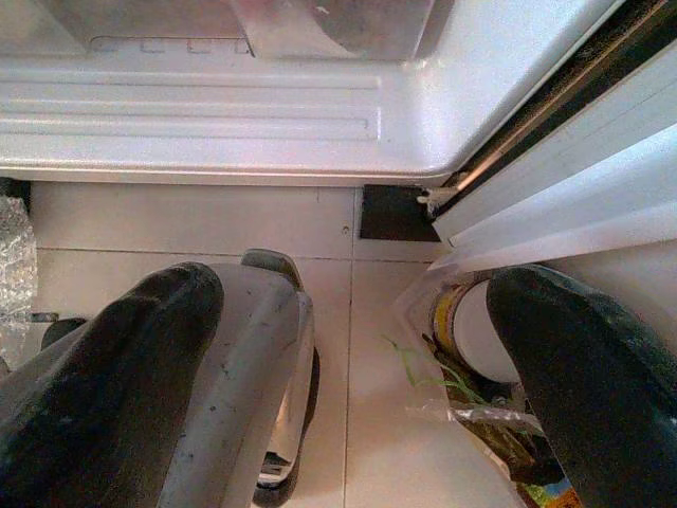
**Question:** How far away does pixel column 150, row 344 sit from the point where this was shot, in centimetres? No need to be exact.
**Answer:** Around 7 cm.

**Question:** Who's closer to the camera, pixel column 170, row 432 or pixel column 457, row 206?
**Answer:** Pixel column 170, row 432 is closest.

**Question:** Distance of pixel column 457, row 366 from the lens, in centimetres? No need to be exact.
**Answer:** Around 40 cm.

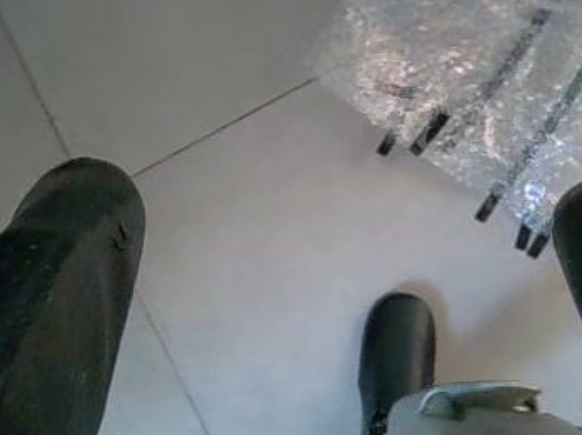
**Question:** How far away does pixel column 209, row 222 sit from the point where this was shot, in centimetres? No need to be exact.
**Answer:** Around 70 cm.

**Question:** Who's closer to the camera, pixel column 35, row 340 or pixel column 282, row 200?
**Answer:** Pixel column 35, row 340 is closest.

**Question:** Distance of pixel column 366, row 334 from the lens, in centimetres? No need to be exact.
**Answer:** Around 67 cm.

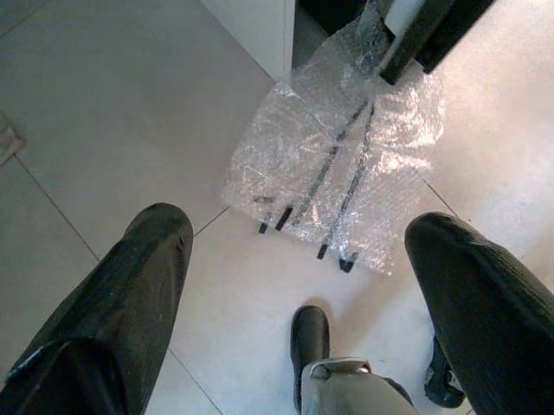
**Question:** How far away does pixel column 237, row 194 sit from the point where this was shot, in centimetres? No need to be exact.
**Answer:** Around 67 cm.

**Question:** Who's closer to the camera, pixel column 166, row 237 or pixel column 299, row 204?
**Answer:** Pixel column 166, row 237 is closest.

**Question:** Distance of pixel column 483, row 370 from the lens, in centimetres? No need to be exact.
**Answer:** Around 7 cm.

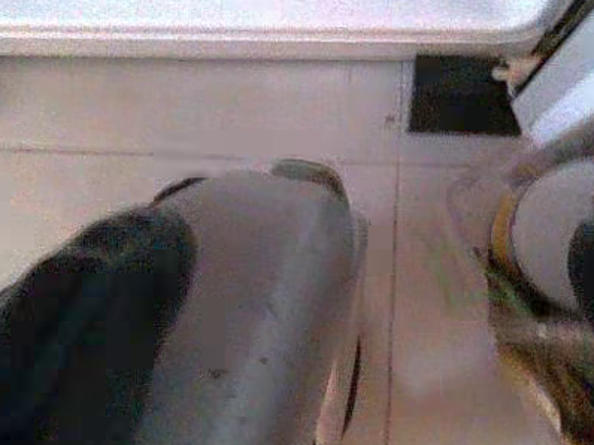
**Question:** How far away does pixel column 73, row 209 sit from the point where this was shot, in centimetres? No need to be exact.
**Answer:** Around 58 cm.

**Question:** Who's closer to the camera, pixel column 238, row 374 or pixel column 451, row 327?
**Answer:** Pixel column 238, row 374 is closest.

**Question:** Distance of pixel column 287, row 141 from the lens, in centimetres? No need to be exact.
**Answer:** Around 56 cm.

